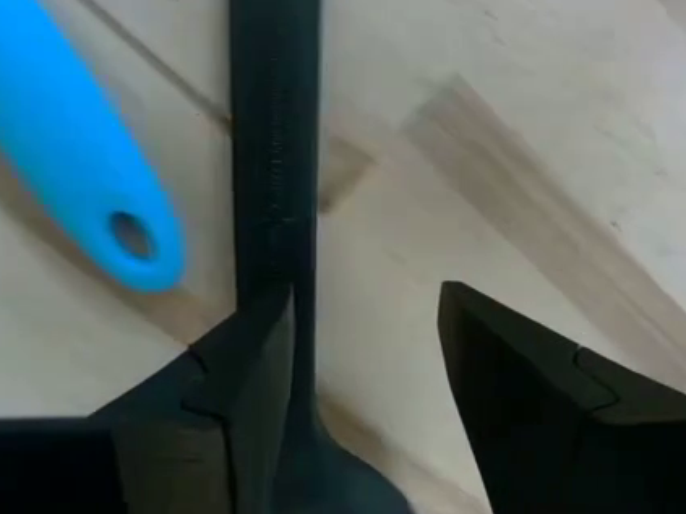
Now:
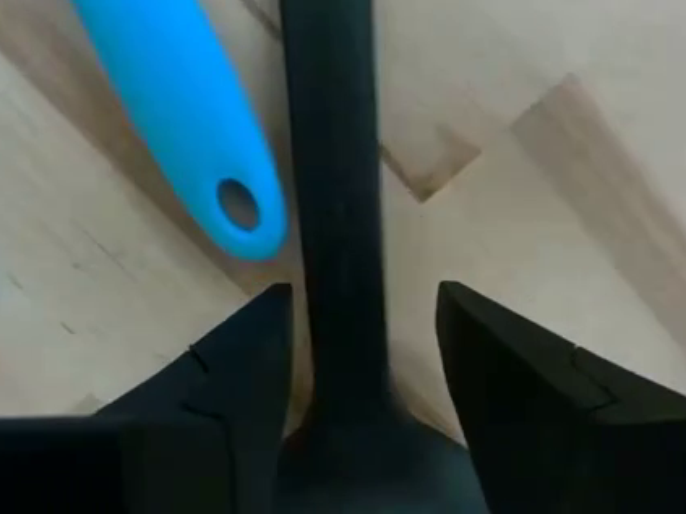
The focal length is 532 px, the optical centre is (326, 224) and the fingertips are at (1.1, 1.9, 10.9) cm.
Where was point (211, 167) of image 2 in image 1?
[98, 202]
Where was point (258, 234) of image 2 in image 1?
[157, 265]
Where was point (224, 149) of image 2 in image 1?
[111, 183]
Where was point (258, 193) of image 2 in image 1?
[152, 225]
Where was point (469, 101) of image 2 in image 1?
[356, 109]
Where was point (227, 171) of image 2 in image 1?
[117, 204]
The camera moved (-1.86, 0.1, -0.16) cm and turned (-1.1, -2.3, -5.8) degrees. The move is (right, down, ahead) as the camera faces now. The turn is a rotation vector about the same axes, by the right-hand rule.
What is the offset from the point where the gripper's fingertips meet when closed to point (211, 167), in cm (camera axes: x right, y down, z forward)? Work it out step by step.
Match in image 1: (98, 202)
Lens distortion: small
Corrected for the turn = (98, 202) rotated by (1.1, 2.3, 5.8) degrees = (126, 171)
Shift in x = 126 - 211 = -85 px
Pixels from centre = 126 - 326 = -200 px
Depth = (focal length · move right - pixels from centre · move ahead) / shift = (532 · (-1.86) - (-200) · (-0.16)) / (-85) = (-989.52 - 32) / (-85) = -1021.52 / (-85) = 12.0 cm
Right of the camera = (x - centre x) · depth / focal length = (211 - 326) · 12.0 / 532 = -2.6 cm
Down from the camera = (y - centre y) · depth / focal length = (167 - 224) · 12.0 / 532 = -1.3 cm
Offset = (right, down, depth) - fingertips = (-2.6, -1.3, 12.0) - (1.1, 1.9, 10.9) = (-3.7, -3.2, 1.1) cm
Between the fingers? no
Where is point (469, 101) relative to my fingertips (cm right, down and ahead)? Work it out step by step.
Match in image 1: (356, 109)
Lens distortion: small
Corrected for the turn = (356, 109) rotated by (1.1, 2.3, 5.8) degrees = (390, 103)
Shift in x = 390 - 469 = -79 px
Pixels from centre = 390 - 326 = 64 px
Depth = (focal length · move right - pixels from centre · move ahead) / shift = (532 · (-1.86) - 64 · (-0.16)) / (-79) = (-989.52 - (-10.24)) / (-79) = -979.28 / (-79) = 12.4 cm
Right of the camera = (x - centre x) · depth / focal length = (469 - 326) · 12.4 / 532 = 3.3 cm
Down from the camera = (y - centre y) · depth / focal length = (101 - 224) · 12.4 / 532 = -2.9 cm
Offset = (right, down, depth) - fingertips = (3.3, -2.9, 12.4) - (1.1, 1.9, 10.9) = (2.2, -4.8, 1.5) cm
Between the fingers? no
